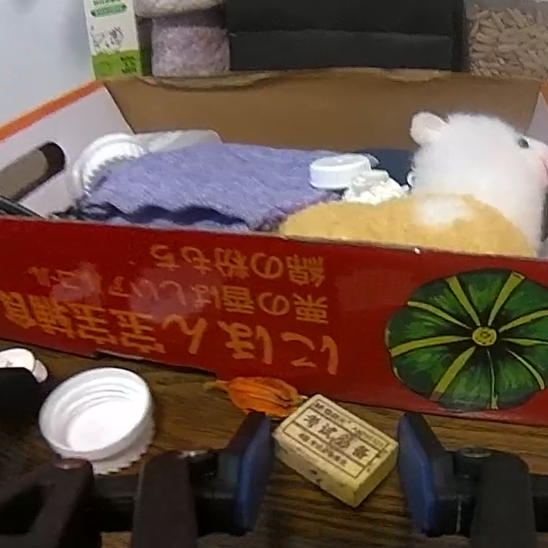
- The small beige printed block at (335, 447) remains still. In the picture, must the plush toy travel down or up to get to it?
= down
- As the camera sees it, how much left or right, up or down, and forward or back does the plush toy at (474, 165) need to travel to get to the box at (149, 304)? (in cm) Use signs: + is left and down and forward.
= [11.9, 5.2, -1.3]
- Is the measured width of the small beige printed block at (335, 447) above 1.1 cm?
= Yes.
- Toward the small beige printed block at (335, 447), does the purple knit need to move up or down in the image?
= down
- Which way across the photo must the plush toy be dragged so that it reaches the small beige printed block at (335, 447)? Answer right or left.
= left
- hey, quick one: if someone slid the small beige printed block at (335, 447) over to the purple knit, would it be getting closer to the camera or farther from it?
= farther
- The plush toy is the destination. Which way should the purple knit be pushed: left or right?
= right
